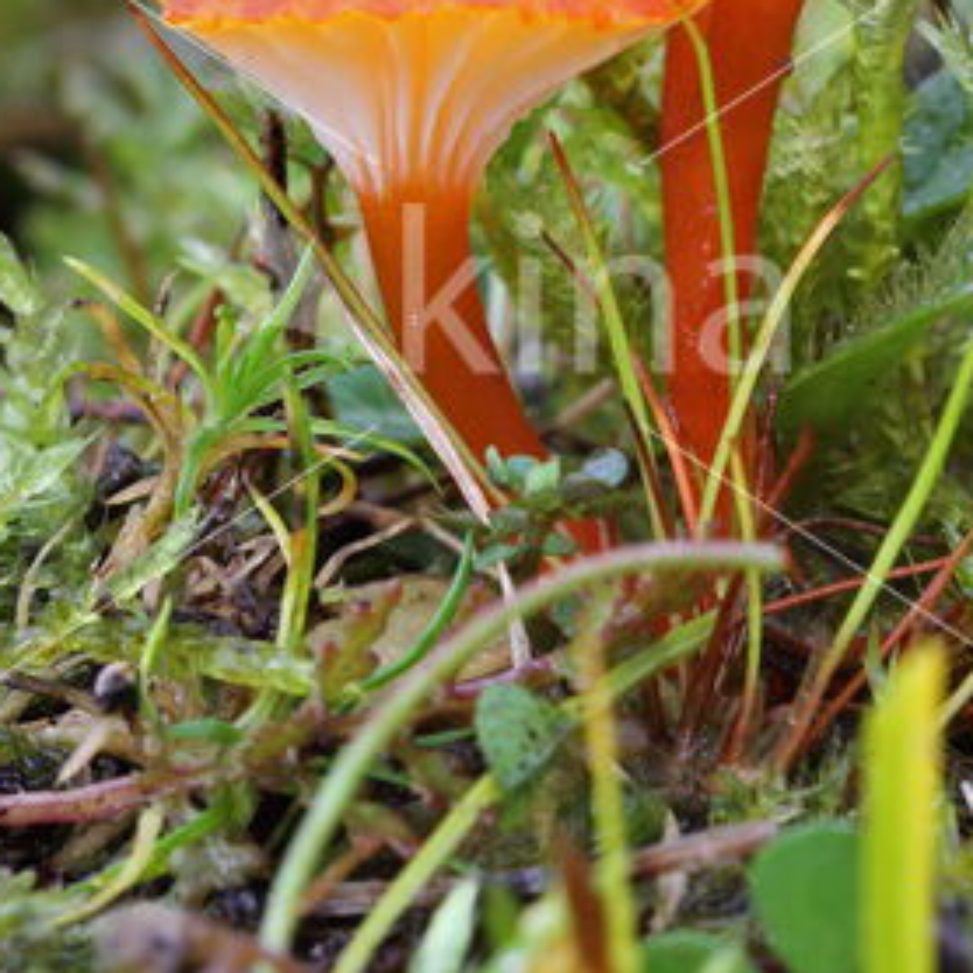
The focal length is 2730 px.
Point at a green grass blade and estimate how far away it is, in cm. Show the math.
Position in the image: (442, 677)
Edge pixels: (260, 929), (750, 544)
Apparent span = sqrt((750 - 260)^2 + (929 - 544)^2) = 623 px
Physical span: about 2.2 cm
Distance = focal length * physical span / apparent span = 2730 * 2.2 / 623 = 9.6 cm
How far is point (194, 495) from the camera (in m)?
0.124
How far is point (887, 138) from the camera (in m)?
0.132
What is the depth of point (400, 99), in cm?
11.7
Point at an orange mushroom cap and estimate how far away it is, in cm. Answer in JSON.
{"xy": [432, 5], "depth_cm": 10.6}
